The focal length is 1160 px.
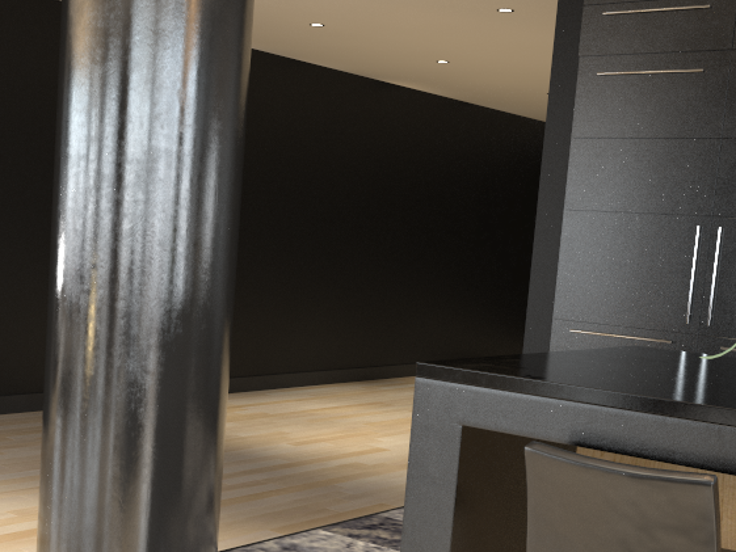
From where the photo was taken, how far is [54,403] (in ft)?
11.0

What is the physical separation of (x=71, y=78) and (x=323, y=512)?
287 cm

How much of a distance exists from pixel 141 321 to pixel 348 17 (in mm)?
4903

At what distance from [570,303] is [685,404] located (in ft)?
11.6

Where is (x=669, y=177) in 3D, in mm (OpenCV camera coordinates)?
(1353, -434, 5466)

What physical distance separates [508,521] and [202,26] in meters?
1.58

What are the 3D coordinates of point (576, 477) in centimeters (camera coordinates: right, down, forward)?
(39, 38, 219)

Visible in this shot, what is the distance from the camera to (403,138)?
11040 millimetres

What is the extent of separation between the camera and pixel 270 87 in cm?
943

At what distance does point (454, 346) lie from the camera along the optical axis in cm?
1215

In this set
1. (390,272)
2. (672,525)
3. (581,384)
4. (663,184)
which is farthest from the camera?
(390,272)

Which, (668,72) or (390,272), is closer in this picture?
(668,72)

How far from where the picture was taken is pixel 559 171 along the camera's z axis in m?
5.80

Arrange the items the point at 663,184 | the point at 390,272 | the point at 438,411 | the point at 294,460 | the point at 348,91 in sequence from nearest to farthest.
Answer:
1. the point at 438,411
2. the point at 663,184
3. the point at 294,460
4. the point at 348,91
5. the point at 390,272

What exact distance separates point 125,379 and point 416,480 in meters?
1.05

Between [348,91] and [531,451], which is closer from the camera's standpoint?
[531,451]

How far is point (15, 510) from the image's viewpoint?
502 cm

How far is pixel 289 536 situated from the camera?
418 cm

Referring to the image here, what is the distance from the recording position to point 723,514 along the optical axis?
2739mm

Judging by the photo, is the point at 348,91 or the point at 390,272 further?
the point at 390,272

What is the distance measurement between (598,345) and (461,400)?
329 centimetres

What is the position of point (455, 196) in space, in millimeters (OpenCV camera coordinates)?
(868, -790, 11895)

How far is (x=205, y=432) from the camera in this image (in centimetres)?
340
